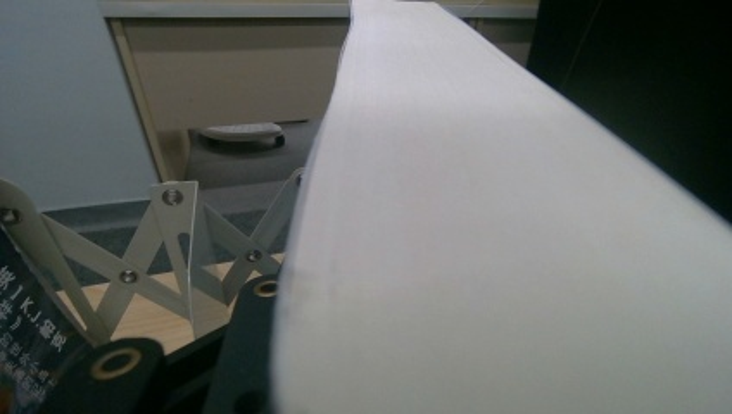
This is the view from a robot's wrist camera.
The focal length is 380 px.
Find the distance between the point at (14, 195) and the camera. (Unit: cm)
16.7 cm
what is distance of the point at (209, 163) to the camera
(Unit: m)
1.792 m
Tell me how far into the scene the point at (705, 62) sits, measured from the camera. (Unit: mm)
1025 mm
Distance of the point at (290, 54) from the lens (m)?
1.269 m
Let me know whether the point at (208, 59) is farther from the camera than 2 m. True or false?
false
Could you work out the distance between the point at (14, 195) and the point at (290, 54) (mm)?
1221 mm
